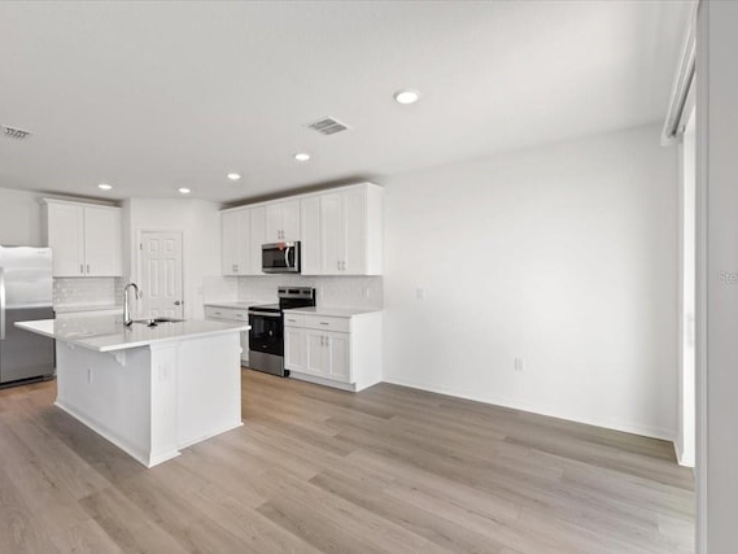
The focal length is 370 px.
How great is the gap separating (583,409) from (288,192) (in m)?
4.57

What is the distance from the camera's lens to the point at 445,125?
303 cm

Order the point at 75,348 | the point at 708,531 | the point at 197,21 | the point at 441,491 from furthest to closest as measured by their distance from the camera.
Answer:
the point at 75,348
the point at 441,491
the point at 197,21
the point at 708,531

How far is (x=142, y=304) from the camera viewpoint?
5.66 meters

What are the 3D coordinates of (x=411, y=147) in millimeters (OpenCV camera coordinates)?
(408, -1243, 3562)

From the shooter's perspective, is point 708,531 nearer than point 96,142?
Yes

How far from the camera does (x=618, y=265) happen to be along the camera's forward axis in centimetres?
318

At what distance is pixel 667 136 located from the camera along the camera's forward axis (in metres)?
2.83

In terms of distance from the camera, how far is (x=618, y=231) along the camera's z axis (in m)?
3.17

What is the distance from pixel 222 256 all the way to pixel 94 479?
4.23 m

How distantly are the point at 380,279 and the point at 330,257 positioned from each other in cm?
71

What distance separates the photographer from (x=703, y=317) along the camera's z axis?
4.27 feet

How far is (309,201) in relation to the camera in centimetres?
498

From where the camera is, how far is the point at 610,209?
10.5 feet

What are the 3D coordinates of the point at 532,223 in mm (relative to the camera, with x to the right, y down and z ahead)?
(1578, -514, 3596)

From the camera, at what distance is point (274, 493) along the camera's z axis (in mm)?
2293

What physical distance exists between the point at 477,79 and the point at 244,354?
4.67 meters

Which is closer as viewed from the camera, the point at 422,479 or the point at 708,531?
the point at 708,531

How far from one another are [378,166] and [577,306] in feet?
8.19

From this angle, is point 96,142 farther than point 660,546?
Yes

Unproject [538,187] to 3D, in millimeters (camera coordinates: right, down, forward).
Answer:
(1626, -857, 3563)

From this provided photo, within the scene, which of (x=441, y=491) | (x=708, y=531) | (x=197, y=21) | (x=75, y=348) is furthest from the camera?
(x=75, y=348)

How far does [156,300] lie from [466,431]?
16.3ft
